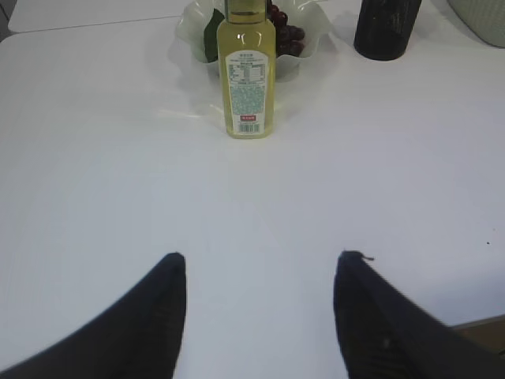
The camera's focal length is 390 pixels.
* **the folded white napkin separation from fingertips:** no folded white napkin in this image
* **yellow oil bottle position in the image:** (248, 78)
